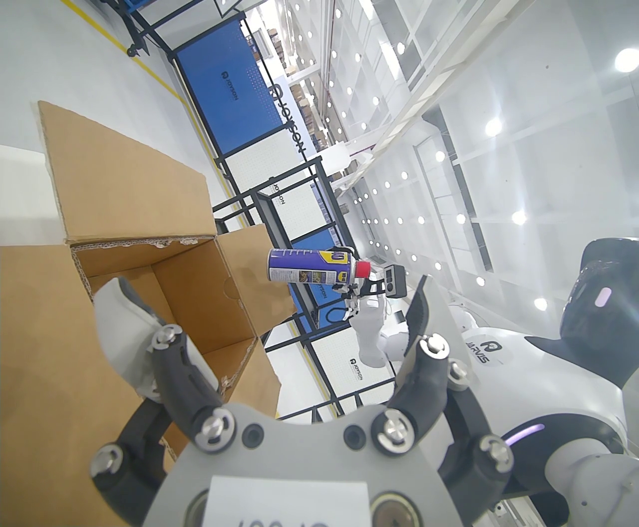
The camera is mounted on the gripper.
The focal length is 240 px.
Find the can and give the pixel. column 312, row 267
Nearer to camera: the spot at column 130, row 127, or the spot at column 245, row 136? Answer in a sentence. Measured from the camera, the closer of the spot at column 130, row 127 and the spot at column 245, row 136 is the spot at column 130, row 127.
